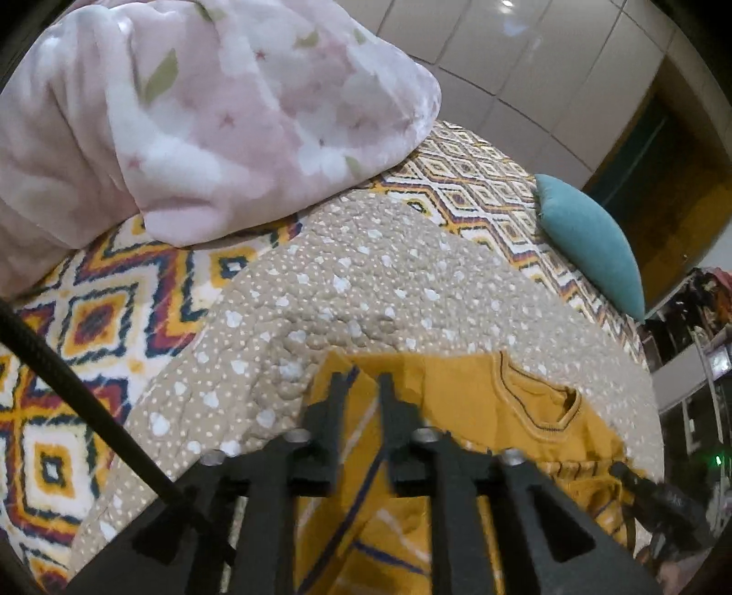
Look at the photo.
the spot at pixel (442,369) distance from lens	0.21 meters.
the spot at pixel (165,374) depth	0.15 meters.
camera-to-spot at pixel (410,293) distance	0.28 meters.
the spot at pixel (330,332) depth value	0.22 meters.
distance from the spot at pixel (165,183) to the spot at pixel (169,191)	0.01 meters.
